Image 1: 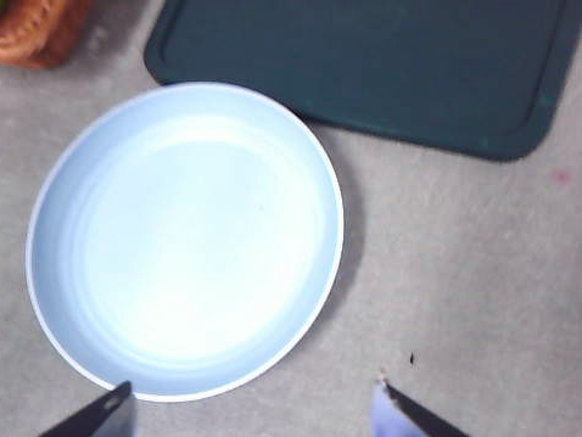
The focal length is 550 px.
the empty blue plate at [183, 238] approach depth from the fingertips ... 24 centimeters.
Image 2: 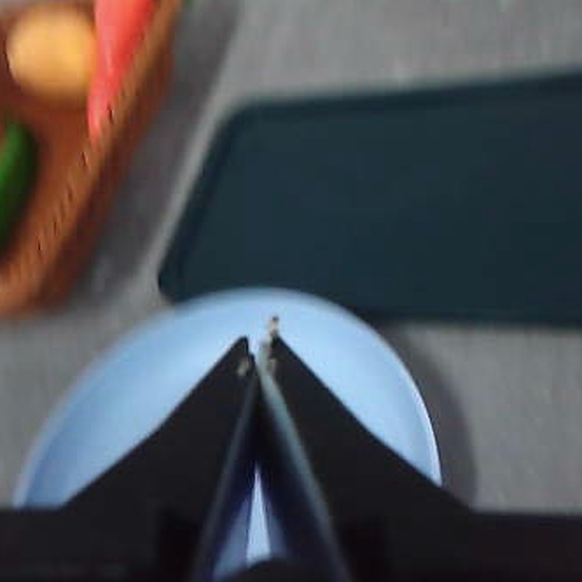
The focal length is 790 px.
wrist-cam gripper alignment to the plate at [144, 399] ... 6 centimeters left / 17 centimeters down.
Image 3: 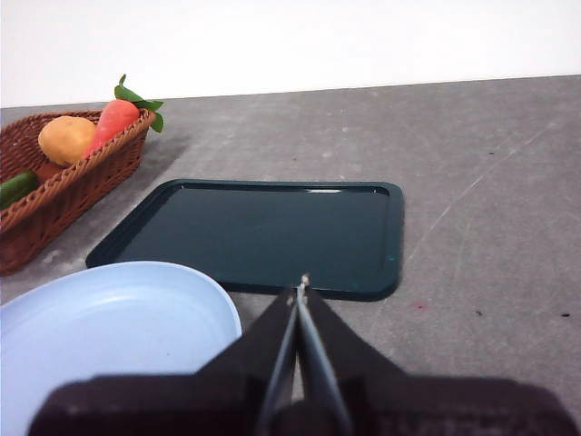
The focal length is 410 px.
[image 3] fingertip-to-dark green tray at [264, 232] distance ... 26 centimeters.
